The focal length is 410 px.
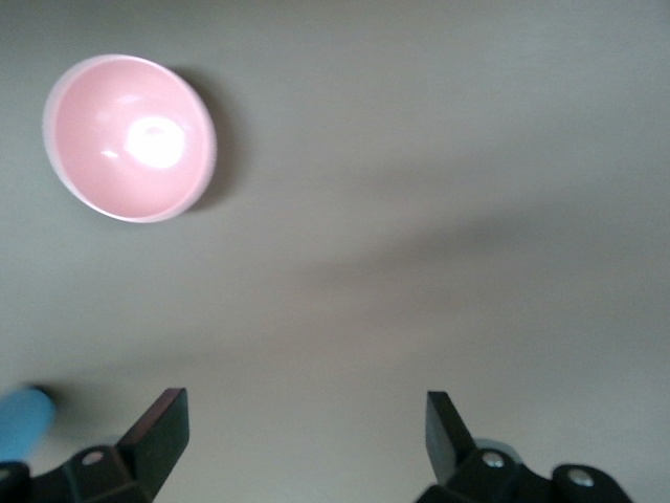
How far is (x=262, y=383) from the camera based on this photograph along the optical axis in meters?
0.463

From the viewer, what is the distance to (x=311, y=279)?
43.4 cm

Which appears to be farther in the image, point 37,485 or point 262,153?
point 262,153

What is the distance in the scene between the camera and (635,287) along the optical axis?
45.8cm

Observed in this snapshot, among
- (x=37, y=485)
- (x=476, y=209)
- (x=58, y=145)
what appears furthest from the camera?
(x=476, y=209)

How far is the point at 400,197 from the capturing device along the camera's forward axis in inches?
16.39

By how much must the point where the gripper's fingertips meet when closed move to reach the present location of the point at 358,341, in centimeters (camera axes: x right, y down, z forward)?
(3.4, 3.9, 29.2)

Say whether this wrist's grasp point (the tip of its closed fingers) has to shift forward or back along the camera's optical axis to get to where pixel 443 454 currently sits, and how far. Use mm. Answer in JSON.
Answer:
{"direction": "back", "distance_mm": 40}

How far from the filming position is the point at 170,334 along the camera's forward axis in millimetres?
441

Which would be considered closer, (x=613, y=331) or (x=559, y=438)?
(x=613, y=331)

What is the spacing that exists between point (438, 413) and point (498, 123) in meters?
0.352

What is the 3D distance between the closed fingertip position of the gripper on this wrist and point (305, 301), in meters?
0.277

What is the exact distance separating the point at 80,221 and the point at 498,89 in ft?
1.432

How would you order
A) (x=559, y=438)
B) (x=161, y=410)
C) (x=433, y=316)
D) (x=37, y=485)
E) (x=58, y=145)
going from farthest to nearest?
(x=559, y=438) → (x=433, y=316) → (x=58, y=145) → (x=161, y=410) → (x=37, y=485)

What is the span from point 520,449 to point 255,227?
0.428m

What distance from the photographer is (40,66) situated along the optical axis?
1.203 feet

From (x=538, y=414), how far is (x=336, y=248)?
0.329 meters

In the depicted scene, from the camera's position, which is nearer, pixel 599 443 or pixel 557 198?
pixel 557 198

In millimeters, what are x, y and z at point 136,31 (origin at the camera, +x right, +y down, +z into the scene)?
(-182, -200, 364)

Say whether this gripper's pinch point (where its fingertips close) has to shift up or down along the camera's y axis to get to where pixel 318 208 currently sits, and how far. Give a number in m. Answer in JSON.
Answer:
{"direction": "up", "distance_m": 0.106}

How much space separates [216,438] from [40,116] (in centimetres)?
38.7

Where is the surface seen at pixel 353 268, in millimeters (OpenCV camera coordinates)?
(17, 17, 433)

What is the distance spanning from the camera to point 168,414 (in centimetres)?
13.2

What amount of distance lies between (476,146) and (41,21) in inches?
16.47

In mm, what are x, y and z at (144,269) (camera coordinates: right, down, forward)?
(-201, 17, 421)

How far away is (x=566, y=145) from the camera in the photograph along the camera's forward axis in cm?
41.2

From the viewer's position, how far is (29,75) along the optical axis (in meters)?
0.368
